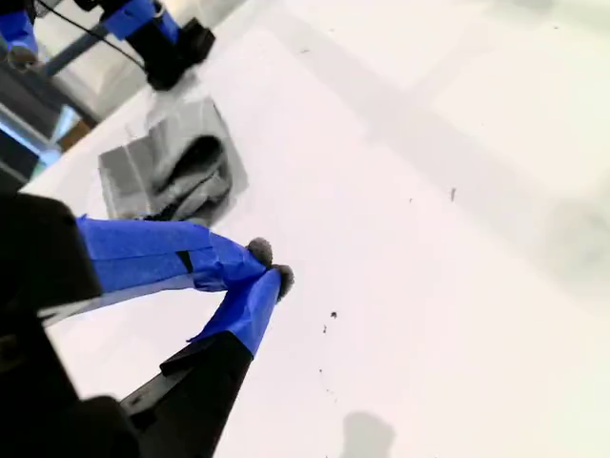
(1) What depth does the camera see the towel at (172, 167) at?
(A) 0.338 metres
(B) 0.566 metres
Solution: A
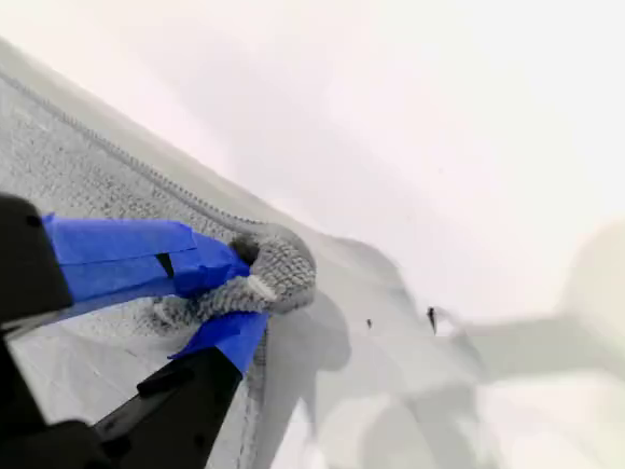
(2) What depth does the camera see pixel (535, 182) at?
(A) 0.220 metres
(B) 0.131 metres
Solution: B
